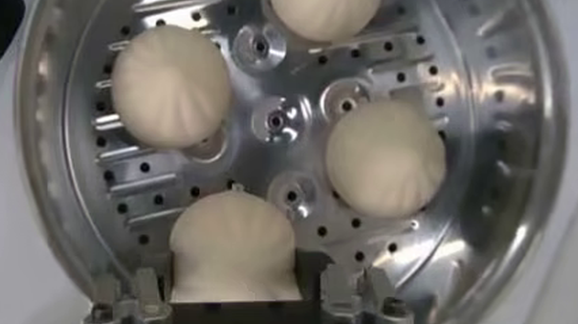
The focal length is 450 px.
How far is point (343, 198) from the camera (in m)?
0.266
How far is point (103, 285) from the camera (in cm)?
16.9
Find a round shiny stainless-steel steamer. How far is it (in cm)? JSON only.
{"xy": [457, 52], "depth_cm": 28.2}
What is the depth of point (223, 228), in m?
0.228
